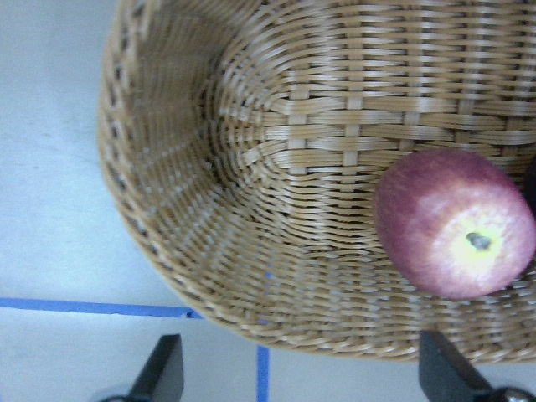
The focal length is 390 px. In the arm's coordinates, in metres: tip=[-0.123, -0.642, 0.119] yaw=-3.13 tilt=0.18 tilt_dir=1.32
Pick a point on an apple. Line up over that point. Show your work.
Apple: at (455, 222)
Where the gripper would land: (294, 242)
Offset right in the image: about 0.074 m
Offset up in the image: about 0.037 m
Image right, in the arm's axes = (cos(yaw), sin(yaw)) = (cos(-3.13), sin(-3.13)) = (-1.000, -0.012)
Image up, in the arm's axes = (-sin(yaw), cos(yaw)) = (0.012, -1.000)
Move = offset right * image right + offset up * image up = 0.074 * (-1.000, -0.012) + 0.037 * (0.012, -1.000) = (-0.074, -0.038) m
Target = tip + move = (-0.123, -0.642) + (-0.074, -0.038) = (-0.197, -0.680) m
Length of the move = sqrt((-0.074)^2 + (-0.038)^2) = 0.083 m
Already lined up (within 0.02 m)? 0.083 >= 0.02, so no
